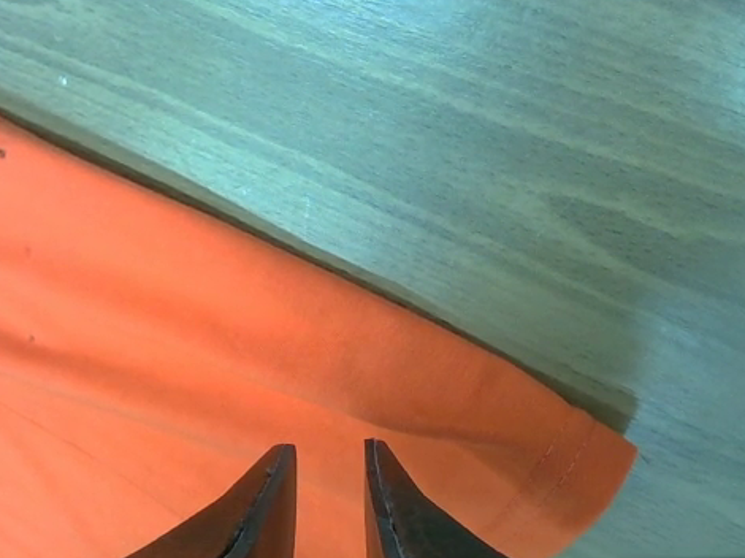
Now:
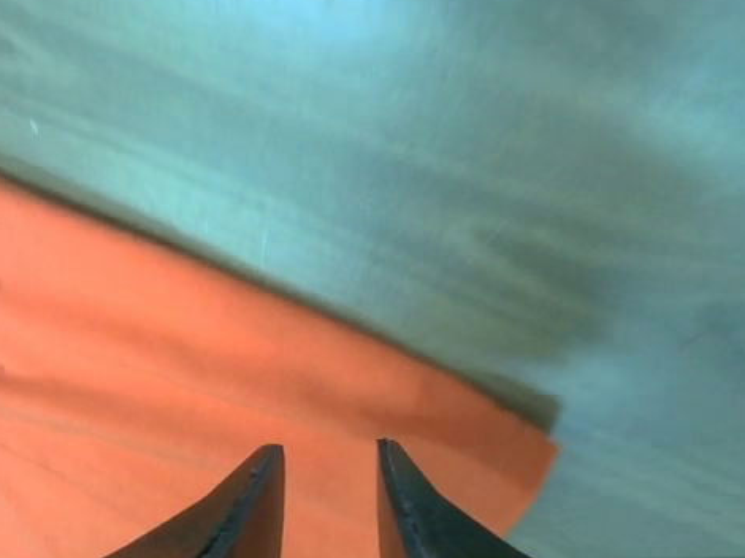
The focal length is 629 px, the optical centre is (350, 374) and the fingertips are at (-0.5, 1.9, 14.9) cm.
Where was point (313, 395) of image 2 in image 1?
[355, 381]
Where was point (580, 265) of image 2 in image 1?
[668, 240]
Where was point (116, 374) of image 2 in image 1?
[147, 351]
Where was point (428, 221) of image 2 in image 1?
[493, 186]
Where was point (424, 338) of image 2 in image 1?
[483, 320]
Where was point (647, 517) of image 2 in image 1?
[733, 531]
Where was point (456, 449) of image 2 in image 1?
[518, 446]
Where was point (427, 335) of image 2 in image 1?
[486, 317]
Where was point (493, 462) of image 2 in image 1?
[560, 462]
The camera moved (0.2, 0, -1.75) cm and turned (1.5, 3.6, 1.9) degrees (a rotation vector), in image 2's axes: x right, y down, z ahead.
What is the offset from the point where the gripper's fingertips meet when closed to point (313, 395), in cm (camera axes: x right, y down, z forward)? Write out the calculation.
In image 1: (355, 381)
Lens distortion: small
Corrected for the turn = (355, 381) rotated by (-1.5, -3.6, -1.9) degrees = (316, 398)
Disparity in x = 316 - 313 = 3 px, too small to triangulate
Depth ≈ 20.2 cm
Right of the camera = (x - centre x) · depth / focal length = (313 - 350) · 20.2 / 629 = -1.2 cm
Down from the camera = (y - centre y) · depth / focal length = (395 - 374) · 20.2 / 629 = 0.7 cm
From the fingertips = (right, down, depth) - fingertips = (-1.2, 0.7, 20.2) - (-0.5, 1.9, 14.9) = (-0.7, -1.2, 5.3) cm
Between the fingers? no
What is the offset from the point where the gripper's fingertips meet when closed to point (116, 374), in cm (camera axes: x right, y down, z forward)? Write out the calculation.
In image 1: (147, 351)
Lens distortion: small
Corrected for the turn = (147, 351) rotated by (-1.5, -3.6, -1.9) degrees = (102, 375)
Disparity in x = 102 - 116 = -14 px
Pixels from centre = 102 - 350 = -248 px
Depth = (focal length · move right - pixels from centre · move ahead) / disparity = (629 · 0.2 - (-248) · (-1.75)) / (-14) = (125.8 - 434) / (-14) = -308.2 / (-14) = 22.0 cm
Right of the camera = (x - centre x) · depth / focal length = (116 - 350) · 22.0 / 629 = -8.2 cm
Down from the camera = (y - centre y) · depth / focal length = (374 - 374) · 22.0 / 629 = 0.0 cm
From the fingertips = (right, down, depth) - fingertips = (-8.2, 0.0, 22.0) - (-0.5, 1.9, 14.9) = (-7.7, -1.9, 7.1) cm
Between the fingers? no
